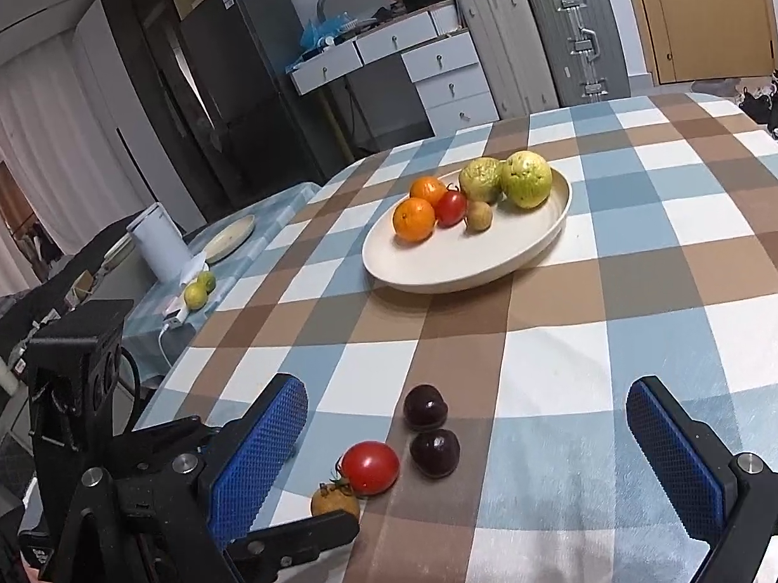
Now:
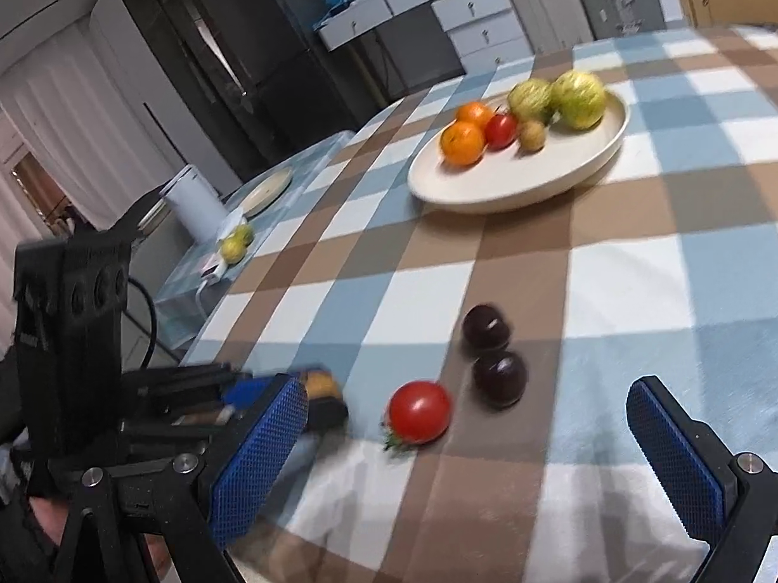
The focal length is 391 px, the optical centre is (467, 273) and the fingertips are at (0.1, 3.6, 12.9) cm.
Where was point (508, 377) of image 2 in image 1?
[443, 452]
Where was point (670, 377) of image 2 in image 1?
[590, 454]
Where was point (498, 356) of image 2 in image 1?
[434, 433]
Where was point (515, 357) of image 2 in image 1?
[450, 434]
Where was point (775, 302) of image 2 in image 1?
[693, 386]
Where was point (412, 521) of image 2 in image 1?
[361, 569]
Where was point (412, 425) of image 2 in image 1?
[363, 479]
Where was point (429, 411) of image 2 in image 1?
[378, 468]
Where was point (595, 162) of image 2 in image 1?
[536, 247]
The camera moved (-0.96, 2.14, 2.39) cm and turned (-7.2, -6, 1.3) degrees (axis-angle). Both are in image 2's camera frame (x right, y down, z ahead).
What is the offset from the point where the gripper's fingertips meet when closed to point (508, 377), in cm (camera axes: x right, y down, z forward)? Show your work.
Same point in image 1: (443, 452)
Lens distortion: too large to triangulate
Depth by eye ≈ 17.5 cm
Right of the camera ≈ 1.9 cm
Down from the camera ≈ 4.8 cm
From the fingertips = (right, down, depth) - fingertips = (1.9, 4.8, 17.5) - (0.1, 3.6, 12.9) = (1.8, 1.2, 4.6) cm
Would closing now pinch that exact spot? no
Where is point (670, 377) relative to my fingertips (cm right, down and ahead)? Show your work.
Same point in image 1: (590, 454)
Lens distortion: too large to triangulate
Depth by eye ≈ 15.5 cm
Right of the camera ≈ 9.2 cm
Down from the camera ≈ 4.7 cm
From the fingertips = (right, down, depth) - fingertips = (9.2, 4.7, 15.5) - (0.1, 3.6, 12.9) = (9.1, 1.1, 2.6) cm
Would closing now pinch that exact spot? no
